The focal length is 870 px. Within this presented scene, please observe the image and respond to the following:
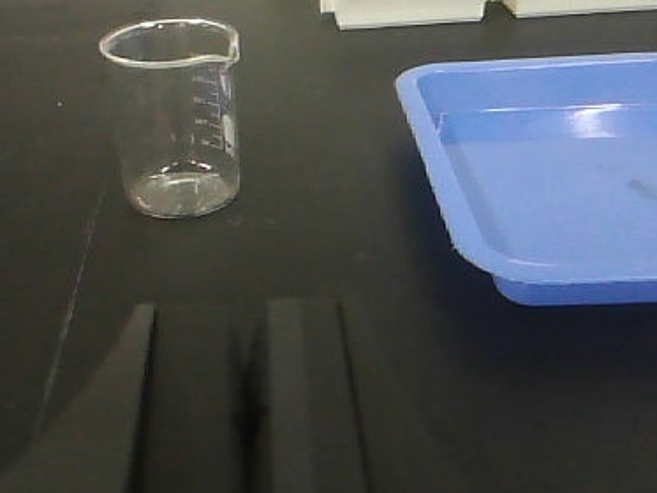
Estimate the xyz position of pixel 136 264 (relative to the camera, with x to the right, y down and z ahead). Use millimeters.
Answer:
(-101, 10, 454)

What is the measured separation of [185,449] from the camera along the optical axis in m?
0.088

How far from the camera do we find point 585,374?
383 mm

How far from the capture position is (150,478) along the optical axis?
8.4 cm

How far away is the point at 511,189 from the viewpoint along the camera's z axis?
0.512 m

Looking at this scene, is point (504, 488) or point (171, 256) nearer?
point (504, 488)

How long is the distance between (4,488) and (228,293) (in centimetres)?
35.6

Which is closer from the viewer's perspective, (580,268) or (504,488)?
(504,488)

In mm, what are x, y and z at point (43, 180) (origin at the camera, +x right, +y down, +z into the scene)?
(-180, -41, 535)

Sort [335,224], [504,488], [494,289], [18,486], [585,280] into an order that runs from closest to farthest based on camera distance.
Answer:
[18,486]
[504,488]
[585,280]
[494,289]
[335,224]

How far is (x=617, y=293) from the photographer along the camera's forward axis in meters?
0.397

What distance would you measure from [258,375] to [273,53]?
648 millimetres

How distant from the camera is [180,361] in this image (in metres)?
0.101

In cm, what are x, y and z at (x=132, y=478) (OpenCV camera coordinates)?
(-1.7, 2.0, 7.9)

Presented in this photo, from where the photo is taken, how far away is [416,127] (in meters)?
0.517

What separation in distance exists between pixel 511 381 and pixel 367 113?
0.913 feet

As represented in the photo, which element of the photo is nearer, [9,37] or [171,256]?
[171,256]

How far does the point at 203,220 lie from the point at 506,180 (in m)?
0.180

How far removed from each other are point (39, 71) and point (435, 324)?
1.456 ft

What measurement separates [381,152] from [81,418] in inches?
18.88

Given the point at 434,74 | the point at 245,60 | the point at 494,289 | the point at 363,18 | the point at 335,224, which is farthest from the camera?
the point at 363,18

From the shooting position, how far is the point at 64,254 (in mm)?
462

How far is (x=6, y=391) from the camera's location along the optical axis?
37.3 centimetres
